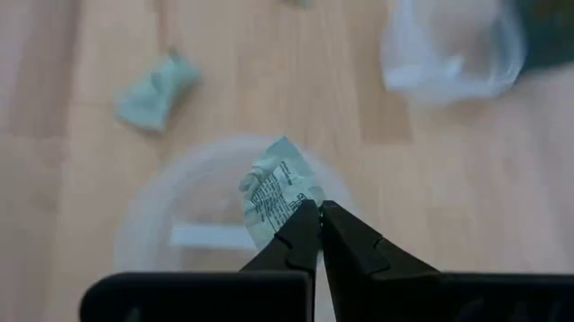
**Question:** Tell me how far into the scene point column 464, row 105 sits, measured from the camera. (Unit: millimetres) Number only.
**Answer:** 251

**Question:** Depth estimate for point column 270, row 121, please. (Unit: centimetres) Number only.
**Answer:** 19.4

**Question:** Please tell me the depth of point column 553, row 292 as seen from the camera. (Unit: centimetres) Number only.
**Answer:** 3.4

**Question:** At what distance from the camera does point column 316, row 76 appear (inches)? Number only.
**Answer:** 8.4

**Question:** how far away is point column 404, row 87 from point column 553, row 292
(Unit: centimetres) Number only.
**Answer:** 22.2

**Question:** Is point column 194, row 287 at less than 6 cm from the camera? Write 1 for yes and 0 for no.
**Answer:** 1

